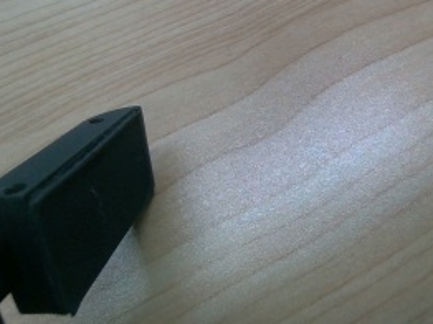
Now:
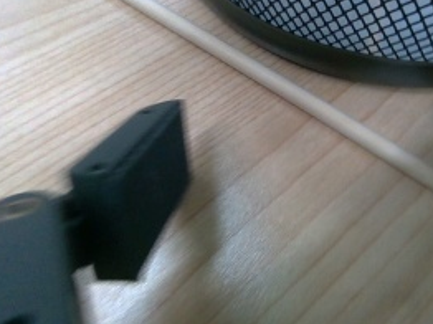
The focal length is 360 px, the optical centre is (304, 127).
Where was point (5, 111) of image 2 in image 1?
out of view
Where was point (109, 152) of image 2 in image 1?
on the gripper
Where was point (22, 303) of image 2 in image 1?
on the gripper
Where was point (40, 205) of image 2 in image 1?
on the gripper
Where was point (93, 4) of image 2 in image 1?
out of view
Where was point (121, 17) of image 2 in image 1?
out of view
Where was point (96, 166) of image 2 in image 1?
on the gripper
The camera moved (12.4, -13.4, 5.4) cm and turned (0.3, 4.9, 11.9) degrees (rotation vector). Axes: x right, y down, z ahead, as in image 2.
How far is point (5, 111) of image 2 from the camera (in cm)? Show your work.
In image 1: out of view, so can't triangulate
Depth ≈ 10.9 cm
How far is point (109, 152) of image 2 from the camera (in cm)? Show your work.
In image 1: it moves with the camera, so can't triangulate
Depth ≈ 6.9 cm
